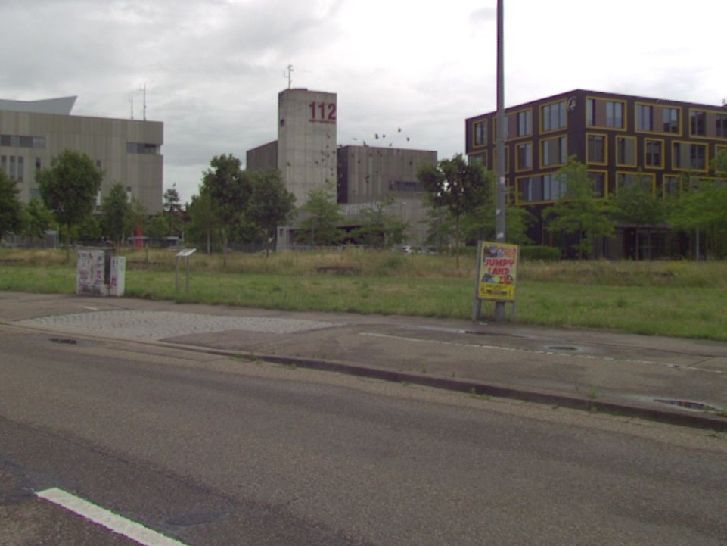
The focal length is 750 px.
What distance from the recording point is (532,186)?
77459mm

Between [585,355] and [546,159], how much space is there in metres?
69.4

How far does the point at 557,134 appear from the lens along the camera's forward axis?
7423 centimetres

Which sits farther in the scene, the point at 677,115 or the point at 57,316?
the point at 677,115

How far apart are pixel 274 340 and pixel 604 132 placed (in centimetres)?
6943

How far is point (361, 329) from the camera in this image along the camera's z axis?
11589mm

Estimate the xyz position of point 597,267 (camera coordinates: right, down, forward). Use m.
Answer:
(8.14, -0.21, 27.14)

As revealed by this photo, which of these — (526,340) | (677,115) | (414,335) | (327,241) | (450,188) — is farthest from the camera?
(677,115)

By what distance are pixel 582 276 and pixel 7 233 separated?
58.8 metres

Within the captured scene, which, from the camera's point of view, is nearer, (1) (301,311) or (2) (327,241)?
(1) (301,311)

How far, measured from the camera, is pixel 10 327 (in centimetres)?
1290

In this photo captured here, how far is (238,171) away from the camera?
36.5 metres

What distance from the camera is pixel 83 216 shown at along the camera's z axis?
136 ft

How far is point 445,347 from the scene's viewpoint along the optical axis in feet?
31.1

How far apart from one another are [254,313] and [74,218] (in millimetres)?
30369

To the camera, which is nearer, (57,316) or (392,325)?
(392,325)

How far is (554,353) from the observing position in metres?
8.81

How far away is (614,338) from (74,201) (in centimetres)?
3679

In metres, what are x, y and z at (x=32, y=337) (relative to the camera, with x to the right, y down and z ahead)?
(-5.38, 1.02, 11.99)

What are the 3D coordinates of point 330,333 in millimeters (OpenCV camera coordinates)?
(-491, 860, 11192)

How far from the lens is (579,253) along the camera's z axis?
4293 centimetres

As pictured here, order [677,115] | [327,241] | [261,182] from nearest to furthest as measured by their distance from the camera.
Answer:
[261,182] < [327,241] < [677,115]

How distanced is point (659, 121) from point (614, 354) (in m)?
74.6
